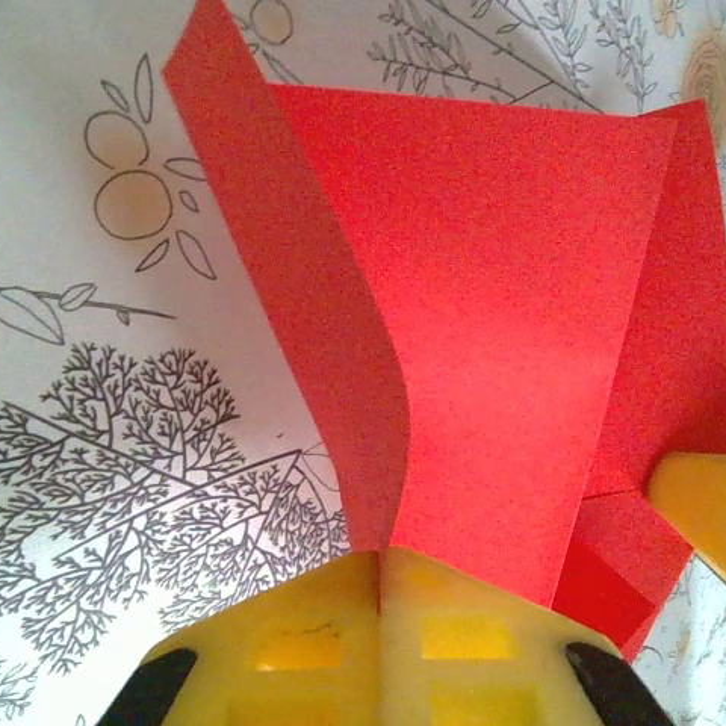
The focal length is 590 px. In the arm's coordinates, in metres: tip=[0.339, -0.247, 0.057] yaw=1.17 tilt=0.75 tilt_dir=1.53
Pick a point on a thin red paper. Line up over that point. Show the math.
Thin red paper: pixel (496, 223)
Going straight down, the gripper lands at: (255, 500)
Offset right in the image ≈ 0.043 m
Offset up in the image ≈ 0.055 m
Image right, in the arm's axes = (cos(yaw), sin(yaw)) = (cos(1.17), sin(1.17)) = (0.390, 0.921)
Image up, in the arm's axes = (-sin(yaw), cos(yaw)) = (-0.921, 0.390)
Move = offset right × image right + offset up × image up = 0.043 × (0.390, 0.921) + 0.055 × (-0.921, 0.390) = (-0.034, 0.061) m
Goal = tip + move = (0.339, -0.247) + (-0.034, 0.061) = (0.305, -0.186) m
Length of the move = √((-0.034)² + 0.061²) = 0.070 m
Already lined up (within 0.02 m)? 0.070 ≥ 0.02, so no
